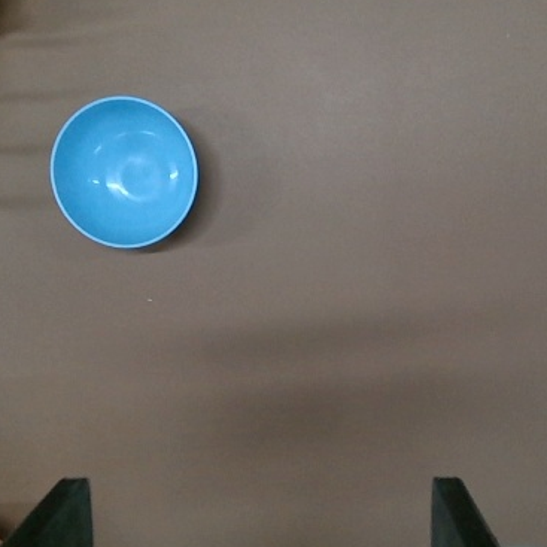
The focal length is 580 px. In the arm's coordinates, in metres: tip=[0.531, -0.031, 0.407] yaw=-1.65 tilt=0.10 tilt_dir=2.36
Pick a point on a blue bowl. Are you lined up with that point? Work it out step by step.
Blue bowl: at (124, 169)
Where the gripper would land: (316, 266)
Gap right in the picture ≈ -0.182 m
Gap up in the picture ≈ 0.098 m
Picture right, in the arm's axes = (cos(yaw), sin(yaw)) = (cos(-1.65), sin(-1.65)) = (-0.079, -0.997)
Picture up, in the arm's axes = (-sin(yaw), cos(yaw)) = (0.997, -0.079)
Move = gap right * picture right + gap up * picture up = -0.182 * (-0.079, -0.997) + 0.098 * (0.997, -0.079) = (0.112, 0.174) m
Target = tip + move = (0.531, -0.031) + (0.112, 0.174) = (0.643, 0.143) m
Distance to move = sqrt(0.112^2 + 0.174^2) = 0.207 m
Lined up (within 0.02 m)? 0.207 >= 0.02, so no
